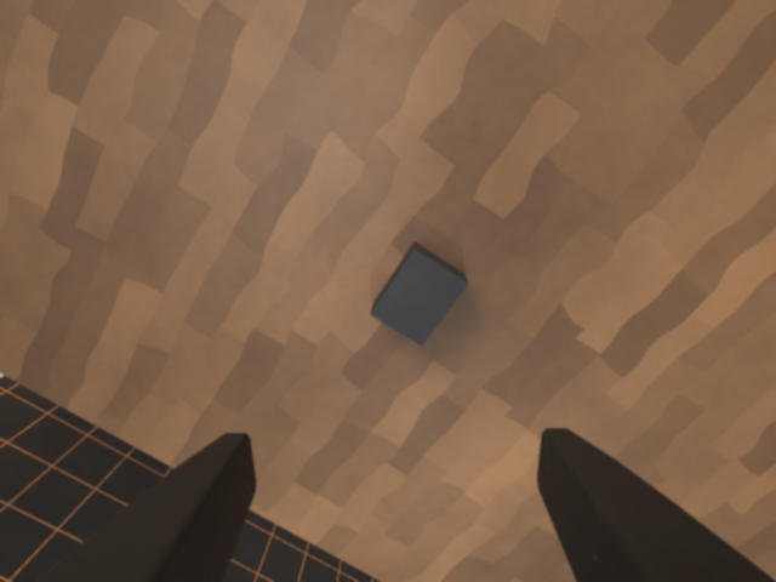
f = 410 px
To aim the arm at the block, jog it 13 mm to the right and 1 mm up.
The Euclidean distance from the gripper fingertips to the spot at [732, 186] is 207 mm.
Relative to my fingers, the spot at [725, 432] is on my right.
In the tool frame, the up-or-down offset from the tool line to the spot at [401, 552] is 191 mm down.
